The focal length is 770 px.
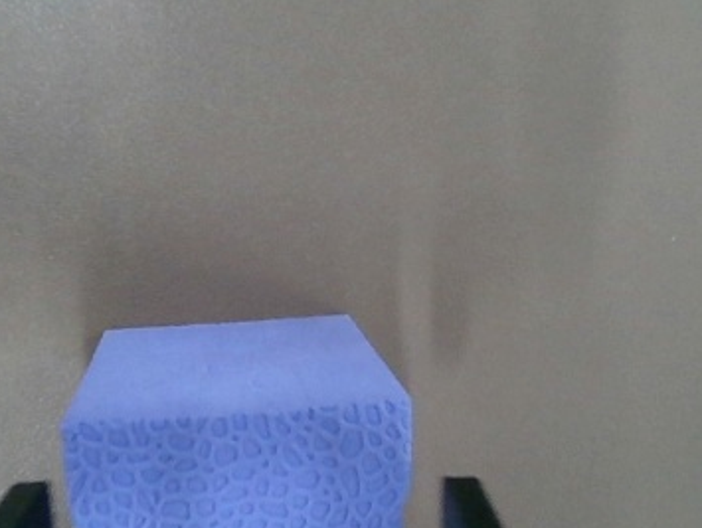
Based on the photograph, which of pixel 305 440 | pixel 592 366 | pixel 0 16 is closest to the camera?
pixel 305 440

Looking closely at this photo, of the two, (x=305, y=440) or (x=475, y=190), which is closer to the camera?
(x=305, y=440)

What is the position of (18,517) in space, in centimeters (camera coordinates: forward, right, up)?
(13.3, -5.9, -4.5)

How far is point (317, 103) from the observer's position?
18.1cm

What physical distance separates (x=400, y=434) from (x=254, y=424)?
25mm

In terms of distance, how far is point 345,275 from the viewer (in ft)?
0.624

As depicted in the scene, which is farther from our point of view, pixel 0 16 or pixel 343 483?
pixel 0 16

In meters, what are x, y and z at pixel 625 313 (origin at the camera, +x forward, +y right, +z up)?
(0.206, 0.071, -0.013)

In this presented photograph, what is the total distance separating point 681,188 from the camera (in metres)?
0.202

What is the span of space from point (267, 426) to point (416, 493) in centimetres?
8.7

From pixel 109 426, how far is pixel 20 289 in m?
0.066

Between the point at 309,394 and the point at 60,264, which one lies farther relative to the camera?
the point at 60,264

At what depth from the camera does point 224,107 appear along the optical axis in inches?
6.98

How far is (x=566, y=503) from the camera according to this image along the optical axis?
21.4cm

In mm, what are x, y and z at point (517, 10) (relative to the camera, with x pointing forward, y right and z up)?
(185, 40, 61)

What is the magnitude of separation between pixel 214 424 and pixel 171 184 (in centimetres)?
7.1

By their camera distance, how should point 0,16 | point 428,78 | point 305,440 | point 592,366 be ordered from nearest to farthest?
point 305,440
point 0,16
point 428,78
point 592,366

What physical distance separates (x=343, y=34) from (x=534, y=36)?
47 mm

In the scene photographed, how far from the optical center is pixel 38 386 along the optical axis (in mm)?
179

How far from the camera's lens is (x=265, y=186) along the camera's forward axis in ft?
0.598

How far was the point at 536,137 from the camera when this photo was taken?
0.630 feet

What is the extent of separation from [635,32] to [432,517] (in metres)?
0.134

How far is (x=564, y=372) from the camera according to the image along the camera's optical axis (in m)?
0.206
